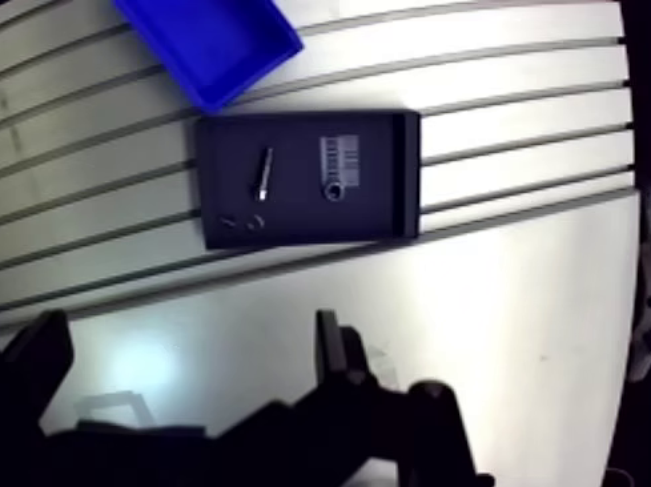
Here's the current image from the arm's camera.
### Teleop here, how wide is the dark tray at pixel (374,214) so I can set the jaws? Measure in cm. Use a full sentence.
The span of the dark tray at pixel (374,214) from edge to edge is 12.7cm.

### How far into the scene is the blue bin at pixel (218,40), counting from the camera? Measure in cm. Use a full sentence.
The z-distance from the camera to the blue bin at pixel (218,40) is 44.4cm.

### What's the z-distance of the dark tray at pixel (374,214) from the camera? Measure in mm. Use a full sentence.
The dark tray at pixel (374,214) appears at a camera distance of 505mm.

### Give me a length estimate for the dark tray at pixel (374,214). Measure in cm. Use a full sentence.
Physically, the dark tray at pixel (374,214) is about 20.8cm in length.

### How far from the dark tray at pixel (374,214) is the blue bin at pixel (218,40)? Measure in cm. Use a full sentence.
The vector from the blue bin at pixel (218,40) to the dark tray at pixel (374,214) has a length of 22.9cm.

